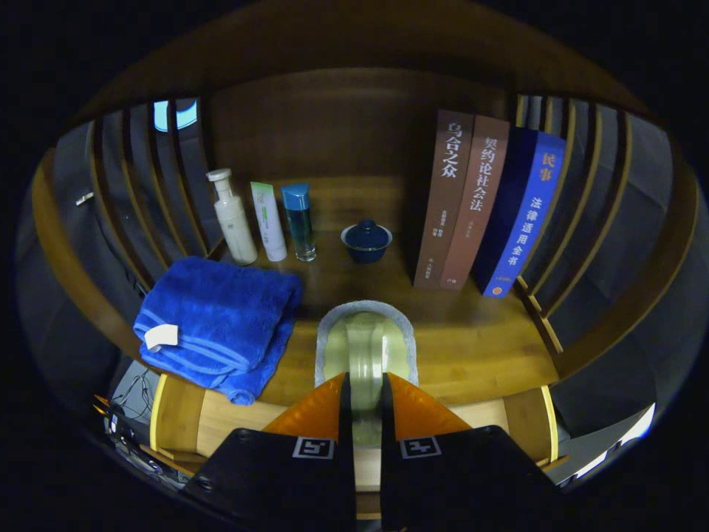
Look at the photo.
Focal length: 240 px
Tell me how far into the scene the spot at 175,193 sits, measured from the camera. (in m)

0.270 metres

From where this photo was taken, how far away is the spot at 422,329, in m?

0.270 metres

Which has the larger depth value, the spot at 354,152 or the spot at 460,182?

the spot at 354,152

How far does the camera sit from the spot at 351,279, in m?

0.346 metres

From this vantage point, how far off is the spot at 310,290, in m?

0.330 metres

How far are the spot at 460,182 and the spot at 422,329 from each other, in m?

0.195 metres

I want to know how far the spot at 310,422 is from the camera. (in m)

0.076 metres

